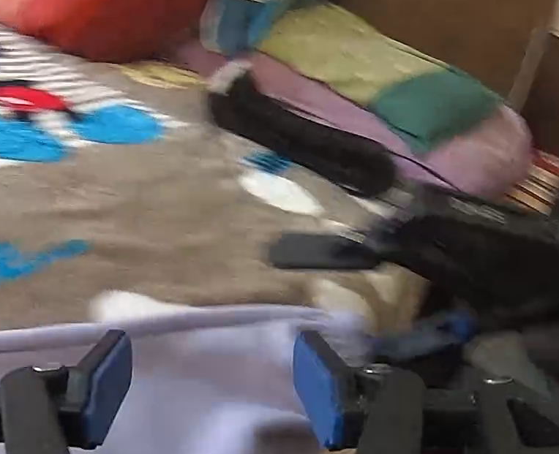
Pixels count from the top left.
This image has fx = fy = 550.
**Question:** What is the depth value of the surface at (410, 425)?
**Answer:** 8.1 cm

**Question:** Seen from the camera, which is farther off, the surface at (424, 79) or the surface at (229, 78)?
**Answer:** The surface at (424, 79)

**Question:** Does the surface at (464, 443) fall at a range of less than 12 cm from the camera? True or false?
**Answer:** True

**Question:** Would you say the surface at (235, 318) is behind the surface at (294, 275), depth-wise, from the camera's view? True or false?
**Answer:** False

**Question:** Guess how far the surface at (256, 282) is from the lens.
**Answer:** 32.7 cm

